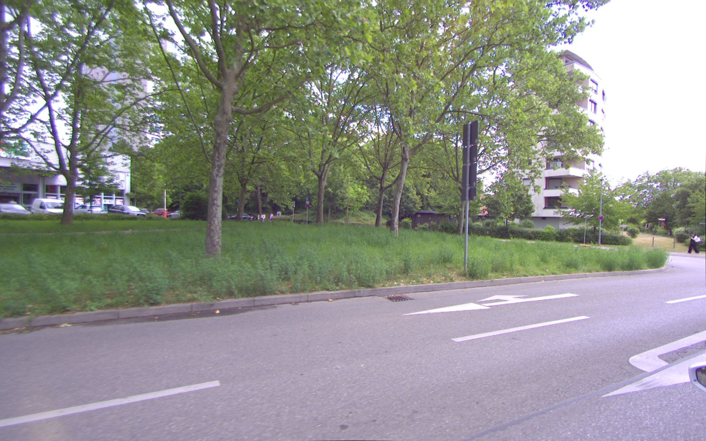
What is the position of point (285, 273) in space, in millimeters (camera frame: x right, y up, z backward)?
(-1484, -1016, -7608)

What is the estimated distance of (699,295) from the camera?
26.8 ft

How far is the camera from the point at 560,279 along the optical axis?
994 centimetres

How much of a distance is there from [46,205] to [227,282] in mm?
30706

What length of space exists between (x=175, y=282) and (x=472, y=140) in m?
7.77

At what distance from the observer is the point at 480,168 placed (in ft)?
76.2

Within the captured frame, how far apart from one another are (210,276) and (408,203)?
4087 centimetres

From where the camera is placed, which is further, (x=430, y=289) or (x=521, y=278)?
(x=521, y=278)

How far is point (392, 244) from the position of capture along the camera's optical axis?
11.9 m

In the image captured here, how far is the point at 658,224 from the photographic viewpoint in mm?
61324

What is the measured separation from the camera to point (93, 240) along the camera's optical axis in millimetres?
12393

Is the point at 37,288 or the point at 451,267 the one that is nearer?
the point at 37,288

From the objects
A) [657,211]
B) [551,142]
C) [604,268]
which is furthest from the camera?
[657,211]

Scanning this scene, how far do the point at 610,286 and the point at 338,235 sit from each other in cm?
881

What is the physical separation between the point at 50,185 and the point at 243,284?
2134 inches

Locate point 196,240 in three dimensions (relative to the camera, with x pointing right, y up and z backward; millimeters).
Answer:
(-4667, -482, -10601)

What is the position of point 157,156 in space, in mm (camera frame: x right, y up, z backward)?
(-15162, 4876, -27650)

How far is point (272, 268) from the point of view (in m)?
7.21

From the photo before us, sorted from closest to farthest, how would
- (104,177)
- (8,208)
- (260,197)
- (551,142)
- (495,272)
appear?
(495,272), (551,142), (8,208), (104,177), (260,197)

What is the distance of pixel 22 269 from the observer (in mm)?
6469

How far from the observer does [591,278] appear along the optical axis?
10484 mm

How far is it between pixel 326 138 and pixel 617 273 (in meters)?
10.1
